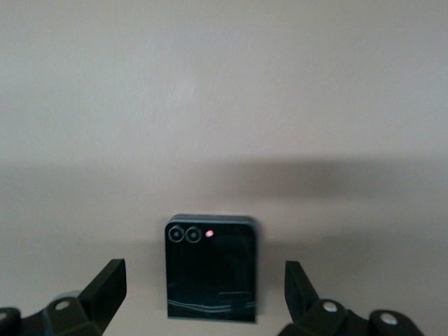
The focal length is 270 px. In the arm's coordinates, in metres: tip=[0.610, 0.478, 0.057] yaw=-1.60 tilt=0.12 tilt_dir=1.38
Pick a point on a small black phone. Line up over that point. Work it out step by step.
Small black phone: at (211, 250)
Spot straight below the gripper: (217, 241)
Gap right in the picture ≈ -0.006 m
Gap up in the picture ≈ -0.007 m
Picture right, in the arm's axes = (cos(yaw), sin(yaw)) = (cos(-1.60), sin(-1.60)) = (-0.029, -1.000)
Picture up, in the arm's axes = (-sin(yaw), cos(yaw)) = (1.000, -0.029)
Move = gap right * picture right + gap up * picture up = -0.006 * (-0.029, -1.000) + (-0.007) * (1.000, -0.029) = (-0.007, 0.006) m
Goal = tip + move = (0.610, 0.478) + (-0.007, 0.006) = (0.603, 0.484) m
Distance to move = sqrt((-0.007)^2 + 0.006^2) = 0.009 m
Lined up to begin with (within 0.02 m)? 0.009 < 0.02, so yes
